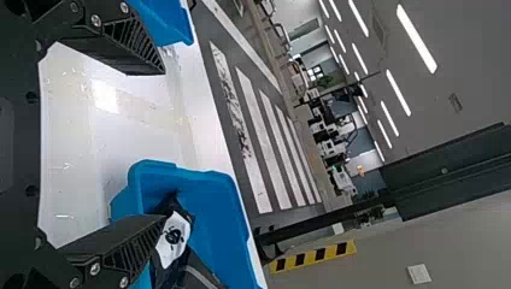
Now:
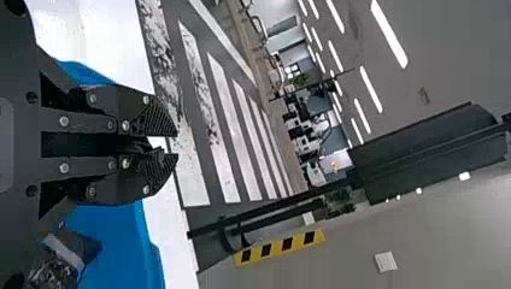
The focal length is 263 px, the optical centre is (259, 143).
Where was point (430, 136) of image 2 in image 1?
[461, 157]
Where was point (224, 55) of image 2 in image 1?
[250, 67]
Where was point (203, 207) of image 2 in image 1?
hidden
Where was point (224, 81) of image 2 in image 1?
[252, 94]
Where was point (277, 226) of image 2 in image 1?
[308, 236]
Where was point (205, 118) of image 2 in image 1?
[237, 133]
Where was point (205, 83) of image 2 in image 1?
[236, 99]
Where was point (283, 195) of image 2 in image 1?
[311, 201]
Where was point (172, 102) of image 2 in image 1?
hidden
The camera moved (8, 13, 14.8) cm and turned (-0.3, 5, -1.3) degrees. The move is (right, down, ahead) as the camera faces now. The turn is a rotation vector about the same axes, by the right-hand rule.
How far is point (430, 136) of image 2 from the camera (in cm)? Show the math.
Same point in image 1: (461, 157)
Lens distortion: small
Without the rotation = (461, 157) rotated by (0.3, -5, 1.3) degrees = (426, 159)
Parallax in y = 159 − 136 = 23 px
Pixels from centre = 159 − 143 = 16 px
Depth = (focal length × move down − pixels from centre × move ahead) ÷ parallax = (263 × 13 − 16 × 14.8) ÷ 23 = (3419 − 236.8) ÷ 23 = 3182.2 ÷ 23 = 138.4 cm
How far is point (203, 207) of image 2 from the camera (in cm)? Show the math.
Same point in image 1: hidden, so can't triangulate
Depth by eye ≈ 211.4 cm
